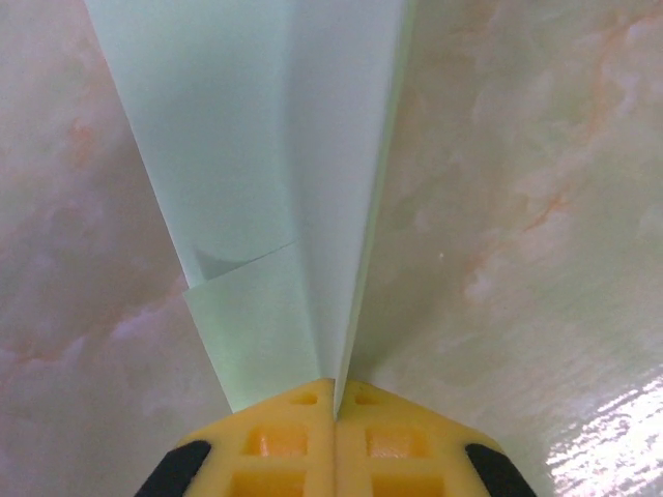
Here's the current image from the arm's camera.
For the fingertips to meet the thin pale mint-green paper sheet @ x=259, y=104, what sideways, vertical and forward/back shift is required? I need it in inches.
left by 0.8 inches; up by 2.1 inches; forward by 1.7 inches

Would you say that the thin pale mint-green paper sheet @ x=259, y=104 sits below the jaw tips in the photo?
no

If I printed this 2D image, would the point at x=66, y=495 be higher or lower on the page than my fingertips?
lower

